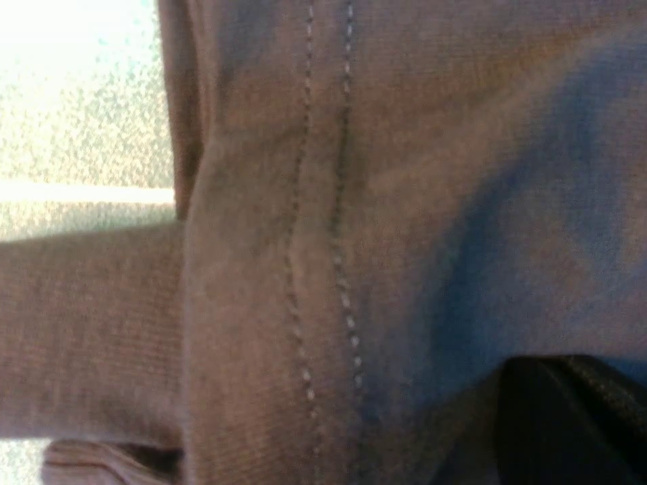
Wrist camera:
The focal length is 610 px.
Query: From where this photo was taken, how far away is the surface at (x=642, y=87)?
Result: approximately 3.9 inches
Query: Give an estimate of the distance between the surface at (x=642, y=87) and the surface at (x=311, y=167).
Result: approximately 2.2 inches
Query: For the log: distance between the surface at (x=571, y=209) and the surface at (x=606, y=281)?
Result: approximately 0.5 inches
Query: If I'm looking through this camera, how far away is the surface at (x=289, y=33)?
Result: approximately 4.0 inches
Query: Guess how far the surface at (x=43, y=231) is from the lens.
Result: approximately 4.5 inches
